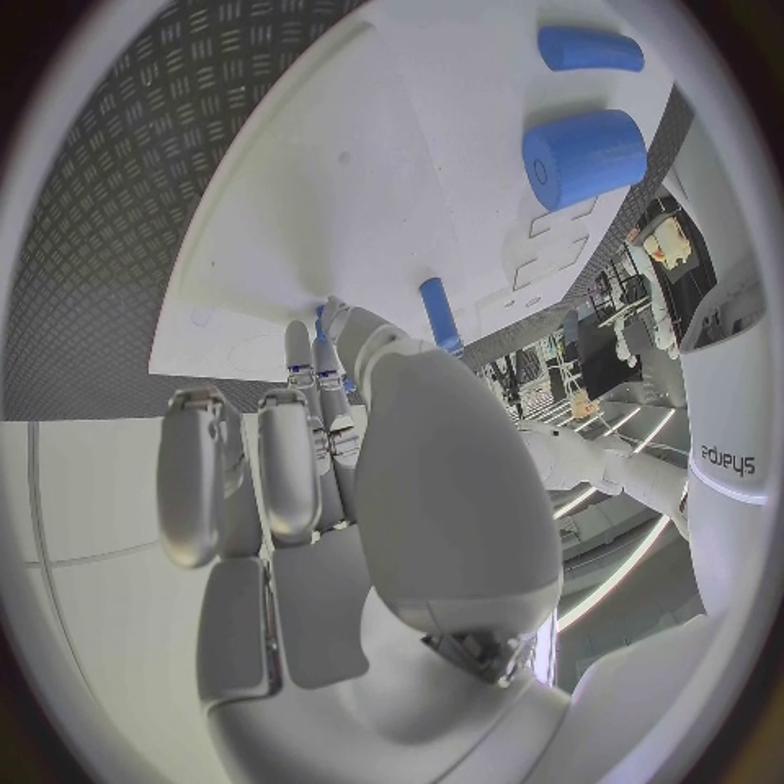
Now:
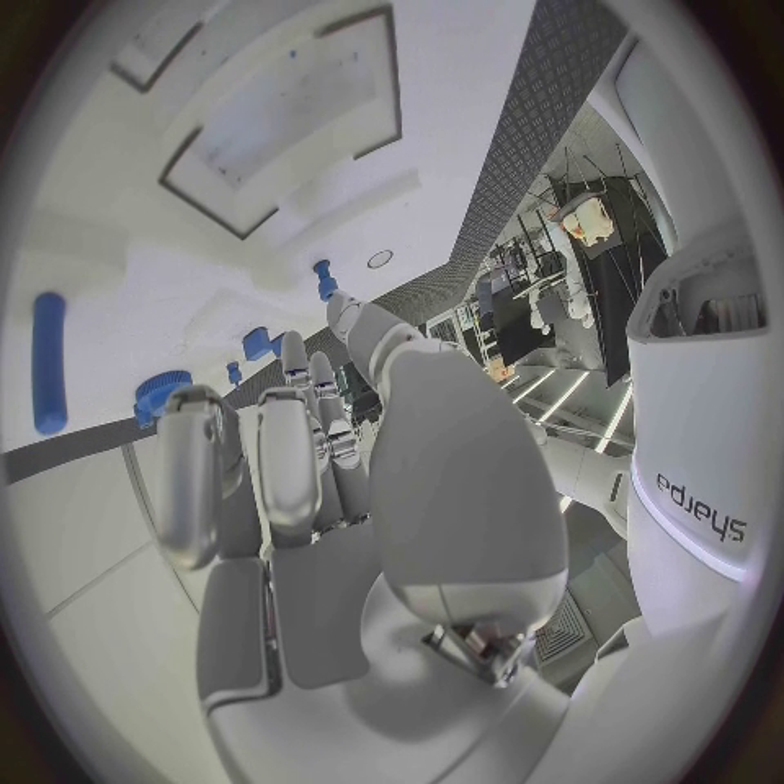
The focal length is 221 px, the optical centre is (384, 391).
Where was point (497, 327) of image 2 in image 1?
[582, 358]
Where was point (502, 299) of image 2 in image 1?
[587, 327]
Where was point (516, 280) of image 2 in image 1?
[602, 306]
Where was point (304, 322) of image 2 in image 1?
[473, 327]
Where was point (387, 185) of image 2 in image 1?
[564, 242]
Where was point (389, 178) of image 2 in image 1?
[566, 239]
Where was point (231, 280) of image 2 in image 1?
[470, 282]
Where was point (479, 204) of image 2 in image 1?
[597, 250]
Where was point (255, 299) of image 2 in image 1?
[468, 300]
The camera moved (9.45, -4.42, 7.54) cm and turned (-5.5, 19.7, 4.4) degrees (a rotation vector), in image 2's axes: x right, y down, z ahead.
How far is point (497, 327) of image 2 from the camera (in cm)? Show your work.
Same point in image 1: (582, 358)
Lens distortion: too large to triangulate
Depth by eye ≈ 233.8 cm
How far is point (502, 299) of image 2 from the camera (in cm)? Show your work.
Same point in image 1: (587, 327)
Lens distortion: too large to triangulate
Depth by eye ≈ 218.0 cm
